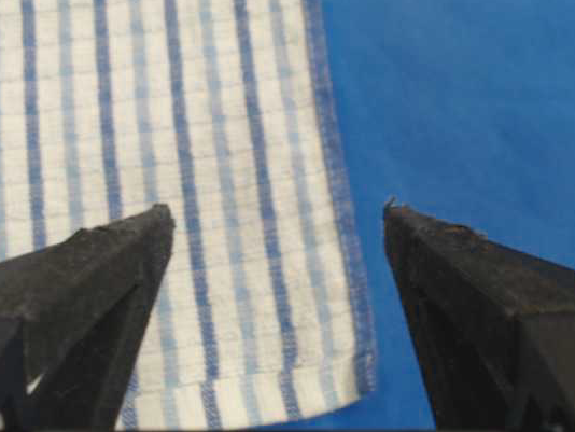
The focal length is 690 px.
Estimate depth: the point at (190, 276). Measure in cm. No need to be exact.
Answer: approximately 23cm
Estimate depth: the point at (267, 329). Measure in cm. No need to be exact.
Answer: approximately 23cm
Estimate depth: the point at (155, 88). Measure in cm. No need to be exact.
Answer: approximately 25cm
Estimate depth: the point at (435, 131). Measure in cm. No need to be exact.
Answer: approximately 25cm
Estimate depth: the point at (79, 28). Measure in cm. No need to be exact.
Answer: approximately 25cm
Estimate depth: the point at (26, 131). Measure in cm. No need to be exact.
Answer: approximately 24cm
